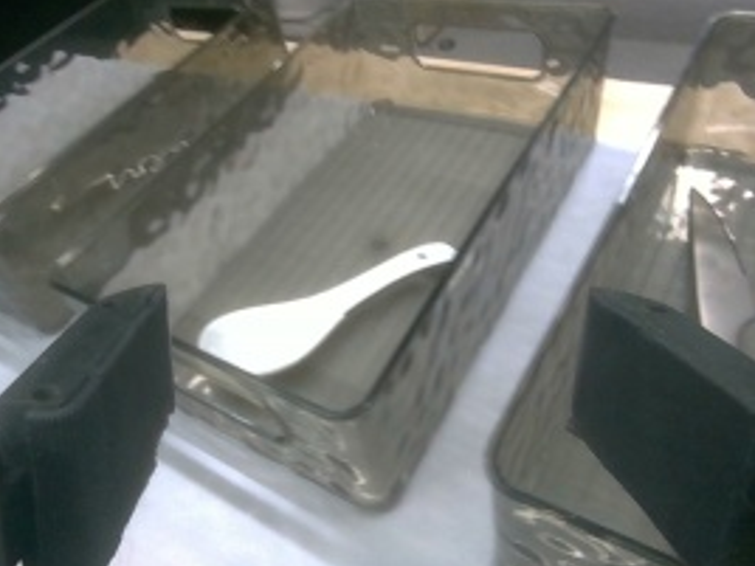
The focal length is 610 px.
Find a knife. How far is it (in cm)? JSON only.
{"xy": [722, 283], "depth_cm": 26.2}
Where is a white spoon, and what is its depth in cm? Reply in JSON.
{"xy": [263, 339], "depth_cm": 28.1}
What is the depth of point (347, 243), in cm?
33.7
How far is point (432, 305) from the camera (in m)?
0.20
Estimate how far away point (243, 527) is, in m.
0.24
